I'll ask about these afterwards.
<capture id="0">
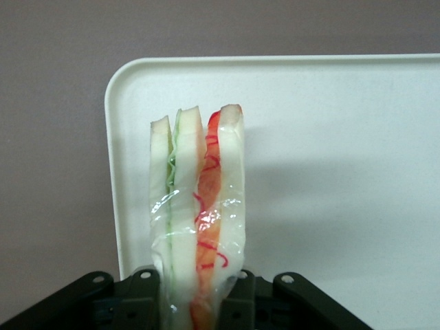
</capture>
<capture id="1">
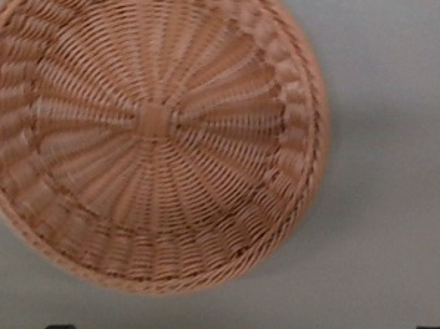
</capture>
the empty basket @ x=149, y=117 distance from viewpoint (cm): 50.8
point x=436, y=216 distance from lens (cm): 52.5
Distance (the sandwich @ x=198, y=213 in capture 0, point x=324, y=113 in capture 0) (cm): 15.6
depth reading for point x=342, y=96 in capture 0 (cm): 22.0
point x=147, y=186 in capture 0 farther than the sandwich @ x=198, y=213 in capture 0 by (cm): 10.2
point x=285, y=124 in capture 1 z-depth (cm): 49.6
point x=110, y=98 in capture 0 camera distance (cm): 20.1
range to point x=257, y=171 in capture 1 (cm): 51.5
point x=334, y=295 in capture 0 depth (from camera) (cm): 24.3
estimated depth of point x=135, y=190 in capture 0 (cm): 21.8
